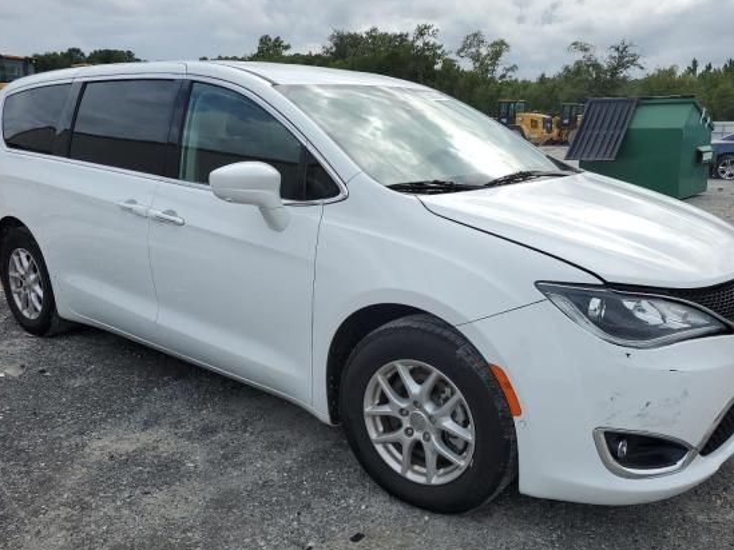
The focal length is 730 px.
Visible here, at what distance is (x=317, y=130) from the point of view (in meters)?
3.08

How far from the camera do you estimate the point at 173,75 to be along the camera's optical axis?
3.74 metres

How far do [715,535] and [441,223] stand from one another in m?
1.54

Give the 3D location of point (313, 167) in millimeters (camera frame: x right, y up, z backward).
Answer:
(-221, 445, -3043)

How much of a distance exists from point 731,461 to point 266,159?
2.46 metres

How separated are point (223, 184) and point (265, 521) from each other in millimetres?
1325

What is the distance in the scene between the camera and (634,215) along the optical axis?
9.80 feet

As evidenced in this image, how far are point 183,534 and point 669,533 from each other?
1.82 m

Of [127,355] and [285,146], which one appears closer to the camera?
[285,146]

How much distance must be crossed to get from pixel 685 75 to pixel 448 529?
63.8m

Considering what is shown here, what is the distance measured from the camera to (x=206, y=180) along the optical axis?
3.46 meters

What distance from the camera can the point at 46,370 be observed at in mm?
4380

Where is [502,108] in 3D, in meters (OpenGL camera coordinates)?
(7.24, 8.92, -39.49)

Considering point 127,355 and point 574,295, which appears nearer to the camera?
point 574,295

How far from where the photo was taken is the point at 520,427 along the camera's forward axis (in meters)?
2.47

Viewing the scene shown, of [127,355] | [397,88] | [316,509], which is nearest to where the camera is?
[316,509]

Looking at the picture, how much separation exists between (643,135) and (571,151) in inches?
45.2

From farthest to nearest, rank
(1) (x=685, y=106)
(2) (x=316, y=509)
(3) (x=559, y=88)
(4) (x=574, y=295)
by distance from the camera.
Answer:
(3) (x=559, y=88)
(1) (x=685, y=106)
(2) (x=316, y=509)
(4) (x=574, y=295)

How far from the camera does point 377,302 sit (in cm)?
274

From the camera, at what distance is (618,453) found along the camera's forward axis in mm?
2408

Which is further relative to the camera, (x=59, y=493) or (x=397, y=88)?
(x=397, y=88)

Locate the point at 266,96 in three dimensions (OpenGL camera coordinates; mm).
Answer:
(-443, 788, -3258)

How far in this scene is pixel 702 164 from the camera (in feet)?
43.0
